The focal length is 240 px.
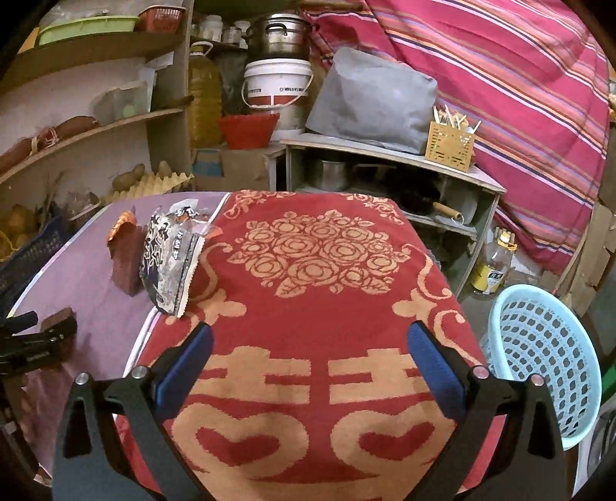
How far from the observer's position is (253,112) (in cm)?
85.4

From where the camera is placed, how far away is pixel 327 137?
2.765 ft

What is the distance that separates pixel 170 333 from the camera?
0.19m

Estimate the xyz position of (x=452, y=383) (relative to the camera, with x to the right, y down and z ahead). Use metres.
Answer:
(0.051, 0.047, 0.064)

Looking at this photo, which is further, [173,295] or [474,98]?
[474,98]

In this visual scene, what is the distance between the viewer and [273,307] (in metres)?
0.23

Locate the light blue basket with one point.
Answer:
(547, 347)

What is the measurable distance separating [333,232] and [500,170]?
993mm

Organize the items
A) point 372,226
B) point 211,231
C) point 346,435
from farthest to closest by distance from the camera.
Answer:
1. point 372,226
2. point 211,231
3. point 346,435

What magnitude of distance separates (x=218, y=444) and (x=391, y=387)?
139 millimetres

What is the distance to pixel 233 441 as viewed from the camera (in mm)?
120

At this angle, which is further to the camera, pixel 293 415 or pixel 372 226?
pixel 372 226

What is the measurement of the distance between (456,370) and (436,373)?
0.01 m

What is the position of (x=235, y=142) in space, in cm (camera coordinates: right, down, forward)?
(-25.9, -38.9, 74.3)

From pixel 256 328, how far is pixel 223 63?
3.849ft

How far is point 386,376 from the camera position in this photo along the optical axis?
16.9 cm

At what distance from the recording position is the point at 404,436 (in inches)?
4.91

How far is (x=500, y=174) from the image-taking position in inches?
30.63
